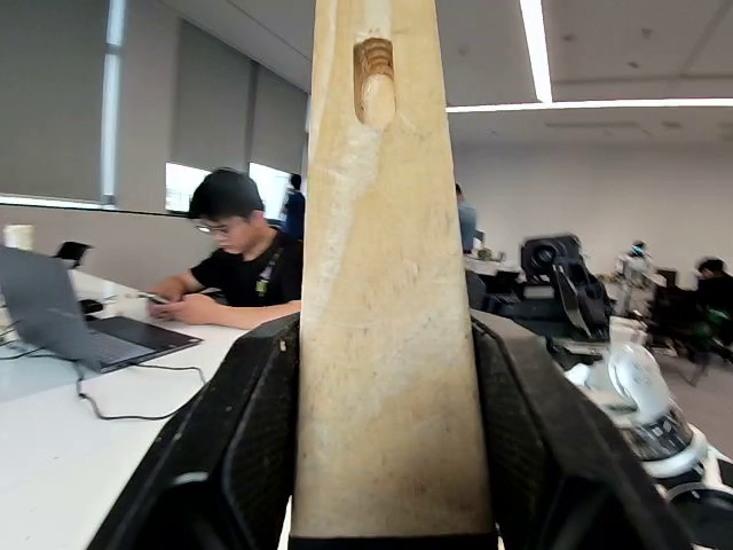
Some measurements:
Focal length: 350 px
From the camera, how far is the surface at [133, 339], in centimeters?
83.3

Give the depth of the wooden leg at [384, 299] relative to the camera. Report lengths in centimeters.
7.4

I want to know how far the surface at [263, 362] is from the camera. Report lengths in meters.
0.065

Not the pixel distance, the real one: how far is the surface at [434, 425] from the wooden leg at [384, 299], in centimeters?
2.7

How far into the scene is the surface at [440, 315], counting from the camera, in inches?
2.9

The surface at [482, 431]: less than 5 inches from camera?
Yes.

